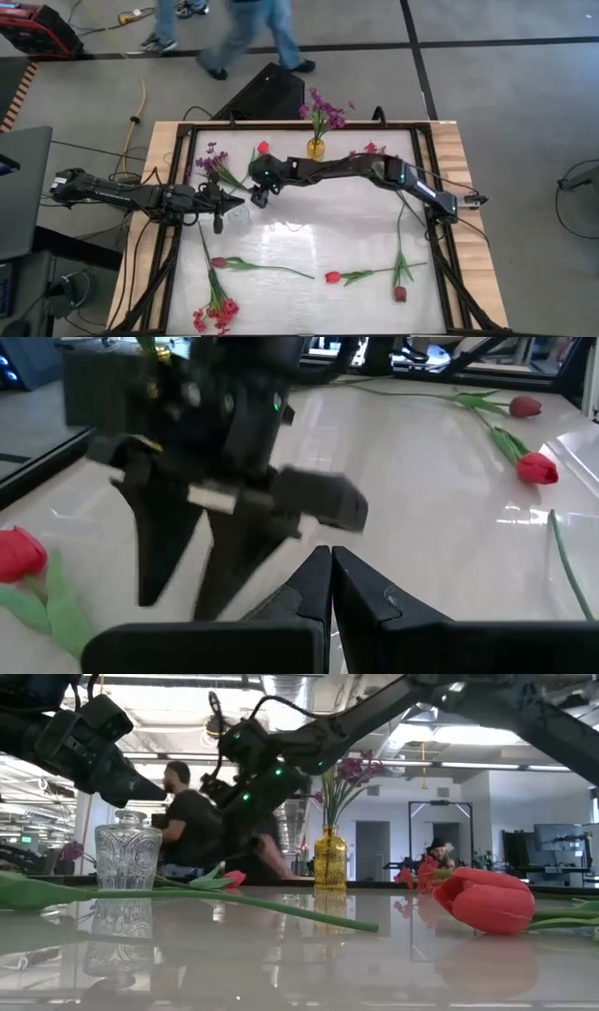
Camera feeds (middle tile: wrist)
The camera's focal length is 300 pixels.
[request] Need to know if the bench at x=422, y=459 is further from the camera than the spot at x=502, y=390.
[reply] No.
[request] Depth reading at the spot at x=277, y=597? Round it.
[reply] It's 3 inches away.
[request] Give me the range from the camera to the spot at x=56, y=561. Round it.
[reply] The spot at x=56, y=561 sits about 10 inches away.
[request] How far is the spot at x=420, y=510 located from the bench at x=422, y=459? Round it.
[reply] 4 inches or so.
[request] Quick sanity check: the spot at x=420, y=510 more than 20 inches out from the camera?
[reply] No.
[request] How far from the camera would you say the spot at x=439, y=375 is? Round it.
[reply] Roughly 24 inches.
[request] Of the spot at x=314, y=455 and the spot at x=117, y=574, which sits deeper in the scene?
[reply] Farther: the spot at x=314, y=455
